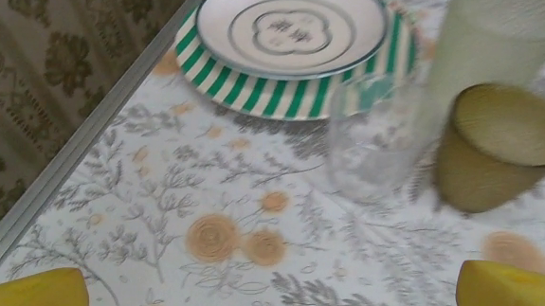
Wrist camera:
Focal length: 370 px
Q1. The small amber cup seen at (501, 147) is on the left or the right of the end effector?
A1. right

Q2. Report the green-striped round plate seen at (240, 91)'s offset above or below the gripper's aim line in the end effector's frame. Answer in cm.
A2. 3.3 down

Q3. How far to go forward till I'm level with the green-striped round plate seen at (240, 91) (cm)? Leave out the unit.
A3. 26.7

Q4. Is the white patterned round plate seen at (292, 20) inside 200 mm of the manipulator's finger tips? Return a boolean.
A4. false

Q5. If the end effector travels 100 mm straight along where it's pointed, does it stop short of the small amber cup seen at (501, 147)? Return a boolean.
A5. true

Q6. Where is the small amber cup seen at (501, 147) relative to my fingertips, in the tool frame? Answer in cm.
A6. 17.1 right, 4.4 down, 16.9 forward

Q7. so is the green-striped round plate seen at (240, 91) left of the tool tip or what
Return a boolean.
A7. true

